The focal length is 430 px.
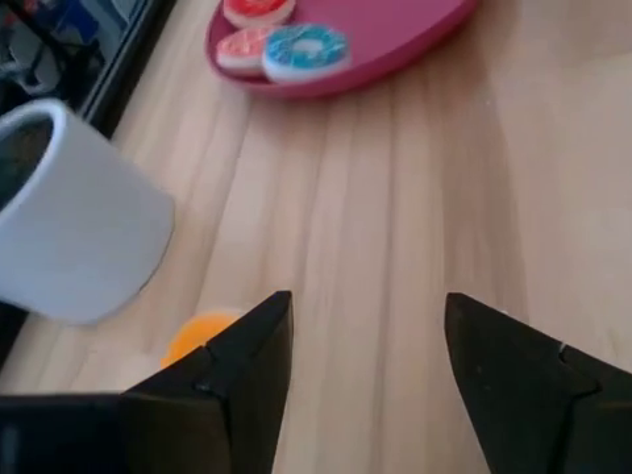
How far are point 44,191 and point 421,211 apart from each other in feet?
0.52

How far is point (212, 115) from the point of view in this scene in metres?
0.28

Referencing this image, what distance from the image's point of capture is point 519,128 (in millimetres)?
178

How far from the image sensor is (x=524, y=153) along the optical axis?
0.17m

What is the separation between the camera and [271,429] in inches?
3.38

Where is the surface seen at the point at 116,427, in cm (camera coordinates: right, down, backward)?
(-1.7, 1.6, -3.6)

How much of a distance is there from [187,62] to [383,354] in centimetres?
28.5

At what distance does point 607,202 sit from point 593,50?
80 millimetres

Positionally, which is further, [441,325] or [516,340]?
[441,325]

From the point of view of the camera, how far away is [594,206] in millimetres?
148

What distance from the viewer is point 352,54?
24.8 centimetres

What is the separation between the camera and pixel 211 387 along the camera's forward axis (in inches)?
2.44

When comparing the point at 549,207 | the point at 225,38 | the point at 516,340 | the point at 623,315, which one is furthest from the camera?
the point at 225,38

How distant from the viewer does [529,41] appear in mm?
200

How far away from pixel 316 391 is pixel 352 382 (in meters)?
0.01

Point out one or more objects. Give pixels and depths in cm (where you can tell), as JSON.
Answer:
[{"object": "small orange donut", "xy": [199, 336]}, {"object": "white plant pot", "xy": [53, 219], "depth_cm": 18.8}]

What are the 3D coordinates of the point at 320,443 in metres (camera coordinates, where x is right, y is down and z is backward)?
(0.002, 0.072, -0.149)

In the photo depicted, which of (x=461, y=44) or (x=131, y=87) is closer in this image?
(x=461, y=44)
